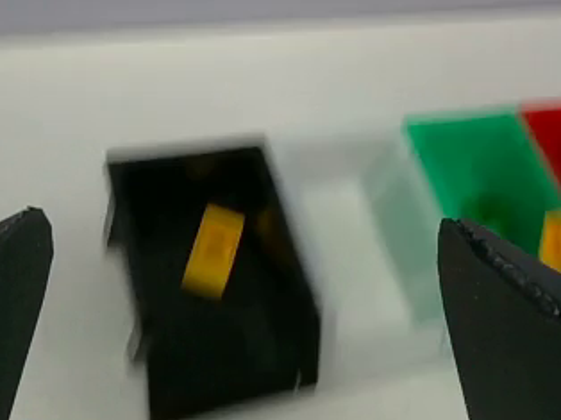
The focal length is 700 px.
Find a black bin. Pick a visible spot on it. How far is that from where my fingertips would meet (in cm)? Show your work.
Where the fingertips would meet: pixel (241, 227), depth ≈ 14.9 cm
Black bin: pixel (238, 345), depth ≈ 50.5 cm
Forward = object depth − fingertip depth = 50.5 − 14.9 = 35.6 cm
Right of the fingertips ≈ -1.6 cm
Down from the fingertips ≈ 12.8 cm
Straight-line distance = √(forward² + right² + down²) = √(35.6² + (-1.6)² + 12.8²) = 37.9 cm
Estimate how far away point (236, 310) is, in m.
0.519
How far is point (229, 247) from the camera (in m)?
0.523
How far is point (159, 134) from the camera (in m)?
0.579
